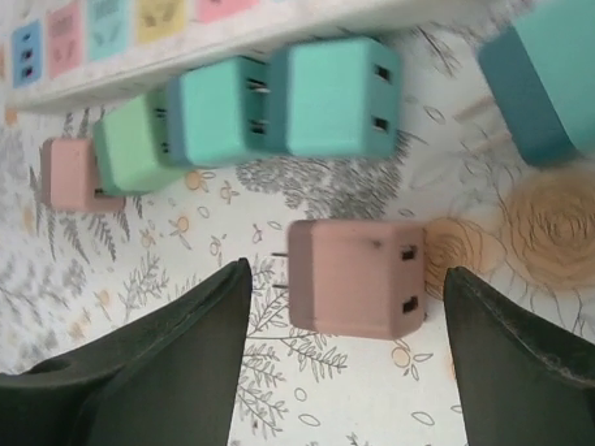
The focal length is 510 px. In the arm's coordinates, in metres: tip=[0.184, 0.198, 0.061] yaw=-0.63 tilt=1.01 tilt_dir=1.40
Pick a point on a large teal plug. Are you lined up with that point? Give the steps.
Large teal plug: at (585, 57)
Going straight down, the gripper lands at: (388, 269)
Offset right in the image ≈ 0.061 m
Offset up in the image ≈ 0.059 m
Image right, in the arm's axes = (cos(yaw), sin(yaw)) = (cos(-0.63), sin(-0.63)) = (0.808, -0.589)
Image up, in the arm's axes = (-sin(yaw), cos(yaw)) = (0.589, 0.808)
Move = offset right * image right + offset up * image up = 0.061 * (0.808, -0.589) + 0.059 * (0.589, 0.808) = (0.084, 0.012) m
Goal = tip + move = (0.184, 0.198) + (0.084, 0.012) = (0.268, 0.210) m
Length of the move = sqrt(0.084^2 + 0.012^2) = 0.085 m
Lined up (within 0.02 m)? 0.085 >= 0.02, so no
